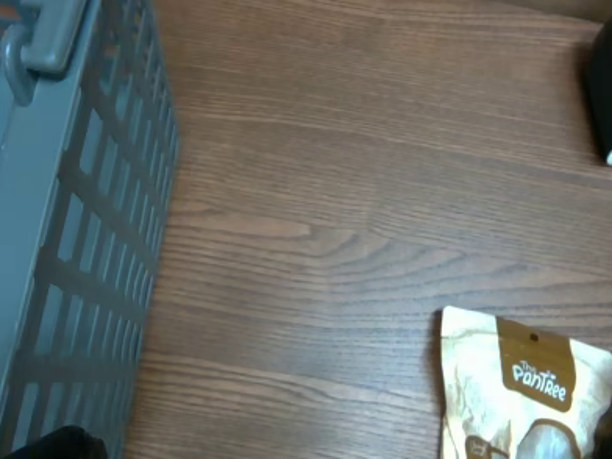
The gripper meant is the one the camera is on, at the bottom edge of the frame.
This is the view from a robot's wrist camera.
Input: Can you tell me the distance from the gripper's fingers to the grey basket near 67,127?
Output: 0.140 m
